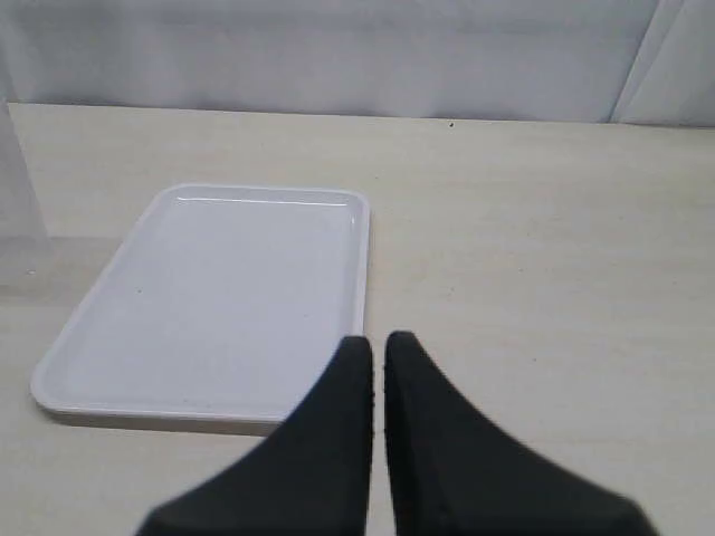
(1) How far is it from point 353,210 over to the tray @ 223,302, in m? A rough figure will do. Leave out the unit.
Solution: 0.16
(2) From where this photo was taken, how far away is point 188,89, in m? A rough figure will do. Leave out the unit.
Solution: 0.72
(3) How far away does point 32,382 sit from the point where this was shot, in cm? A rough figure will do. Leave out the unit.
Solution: 34
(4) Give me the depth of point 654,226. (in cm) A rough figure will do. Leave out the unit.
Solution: 53
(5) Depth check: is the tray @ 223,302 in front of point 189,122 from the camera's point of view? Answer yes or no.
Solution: yes
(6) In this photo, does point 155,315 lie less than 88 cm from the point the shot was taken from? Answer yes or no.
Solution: yes
